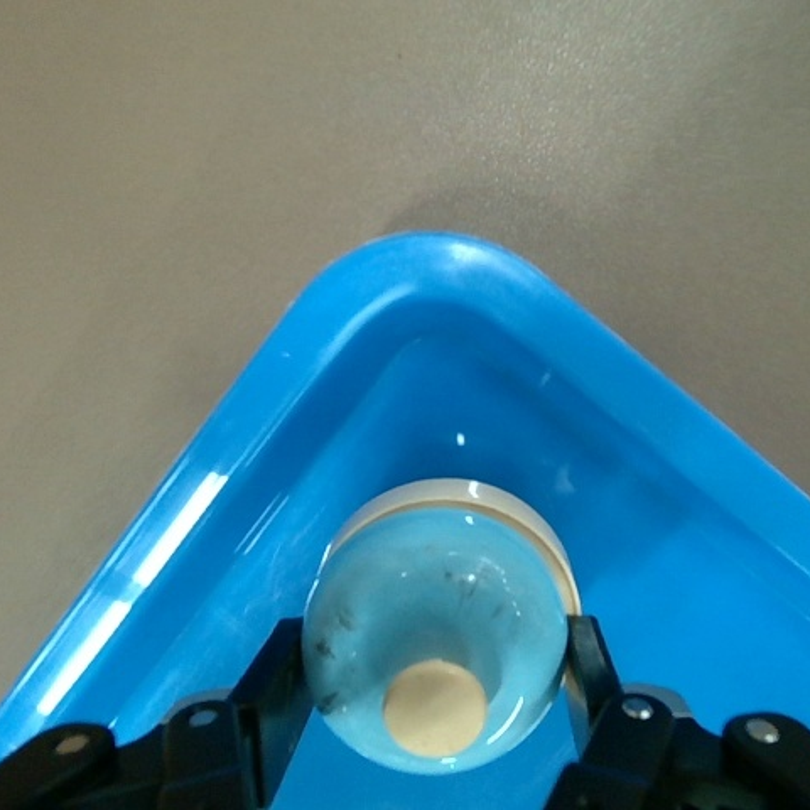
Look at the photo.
Operator: How wide is the bell, so I know how far to open the claw? (Unit: centimetres)
Robot: 5.4 centimeters
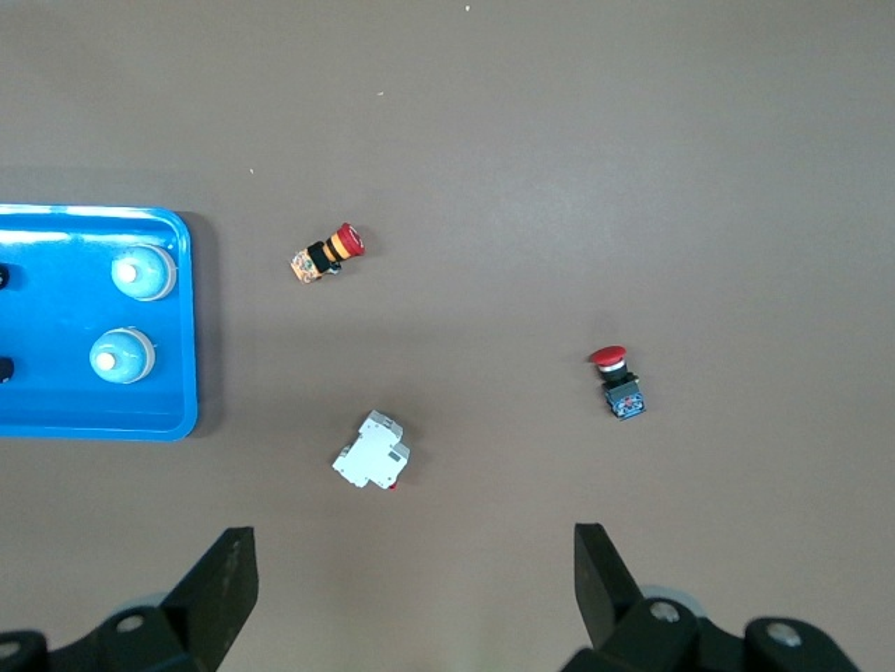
Operator: How wide is the white breaker, so I know how far to open the claw? (Unit: centimetres)
Robot: 6.5 centimeters
